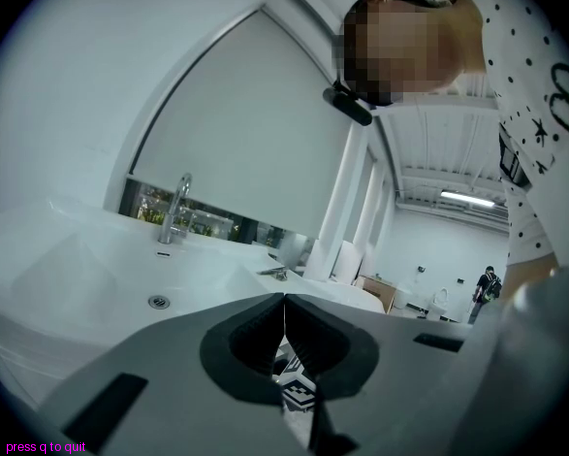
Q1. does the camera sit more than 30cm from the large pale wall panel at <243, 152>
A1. Yes.

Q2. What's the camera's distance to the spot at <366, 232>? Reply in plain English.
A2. The depth at the spot at <366, 232> is 213cm.

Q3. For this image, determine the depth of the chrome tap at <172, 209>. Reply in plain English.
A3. The distance between the lens and the chrome tap at <172, 209> is 43cm.

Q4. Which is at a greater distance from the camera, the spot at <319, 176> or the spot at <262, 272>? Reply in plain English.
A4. Seen from the camera, of the spot at <319, 176> and the spot at <262, 272> the further one is the spot at <319, 176>.

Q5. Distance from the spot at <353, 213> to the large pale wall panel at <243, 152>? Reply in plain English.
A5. The spot at <353, 213> lies at a distance from the large pale wall panel at <243, 152> of about 171cm.

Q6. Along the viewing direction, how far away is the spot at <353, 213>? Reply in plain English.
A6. The depth of the spot at <353, 213> is 197cm.

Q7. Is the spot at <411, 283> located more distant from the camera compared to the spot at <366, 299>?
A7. Yes.

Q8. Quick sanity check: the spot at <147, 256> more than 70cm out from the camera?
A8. No.

